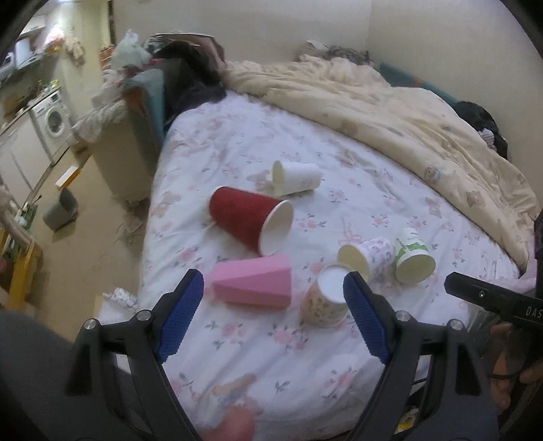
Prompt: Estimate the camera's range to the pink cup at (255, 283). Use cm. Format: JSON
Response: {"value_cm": 23.5}

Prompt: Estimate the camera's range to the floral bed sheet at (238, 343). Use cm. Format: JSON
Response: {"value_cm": 22.1}

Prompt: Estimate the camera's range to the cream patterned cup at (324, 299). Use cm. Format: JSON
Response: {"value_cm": 21.5}

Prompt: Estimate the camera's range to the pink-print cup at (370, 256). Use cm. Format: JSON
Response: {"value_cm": 26.0}

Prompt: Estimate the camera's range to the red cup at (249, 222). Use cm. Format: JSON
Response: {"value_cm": 28.0}

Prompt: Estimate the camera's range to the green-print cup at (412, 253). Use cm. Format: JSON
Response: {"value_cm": 26.3}

